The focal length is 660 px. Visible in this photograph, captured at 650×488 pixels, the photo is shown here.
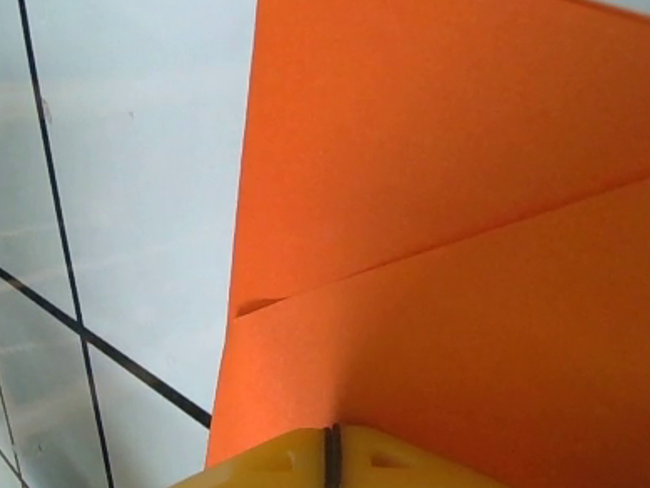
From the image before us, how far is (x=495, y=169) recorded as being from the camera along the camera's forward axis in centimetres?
6.4

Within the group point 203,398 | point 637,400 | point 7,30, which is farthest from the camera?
point 7,30

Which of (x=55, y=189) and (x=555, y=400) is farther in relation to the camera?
(x=55, y=189)

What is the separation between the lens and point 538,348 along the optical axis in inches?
2.64

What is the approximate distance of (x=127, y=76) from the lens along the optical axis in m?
0.114

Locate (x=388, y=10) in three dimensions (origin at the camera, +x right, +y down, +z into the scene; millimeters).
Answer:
(7, -24, 68)

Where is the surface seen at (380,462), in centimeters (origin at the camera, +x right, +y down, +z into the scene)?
(0.7, 2.6, 8.1)

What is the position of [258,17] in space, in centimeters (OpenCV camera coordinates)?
(-0.9, -2.9, 8.3)

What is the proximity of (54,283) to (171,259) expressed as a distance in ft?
0.228

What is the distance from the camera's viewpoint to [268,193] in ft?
0.301

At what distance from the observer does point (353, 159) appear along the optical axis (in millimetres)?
78

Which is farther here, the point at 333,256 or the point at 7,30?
the point at 7,30

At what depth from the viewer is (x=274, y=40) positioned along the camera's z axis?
82 mm

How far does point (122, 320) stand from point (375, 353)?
8.0 centimetres

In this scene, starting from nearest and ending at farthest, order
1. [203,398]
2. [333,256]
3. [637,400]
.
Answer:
[637,400] → [333,256] → [203,398]

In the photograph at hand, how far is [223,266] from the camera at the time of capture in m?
0.108

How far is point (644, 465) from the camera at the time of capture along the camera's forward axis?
6.2cm

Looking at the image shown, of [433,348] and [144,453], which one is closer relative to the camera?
[433,348]

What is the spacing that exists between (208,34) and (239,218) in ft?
0.089

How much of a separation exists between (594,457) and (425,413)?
2.1 cm

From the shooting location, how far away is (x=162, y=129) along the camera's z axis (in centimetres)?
11.1

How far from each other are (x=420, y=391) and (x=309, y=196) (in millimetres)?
28

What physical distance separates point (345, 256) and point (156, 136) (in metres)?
0.047
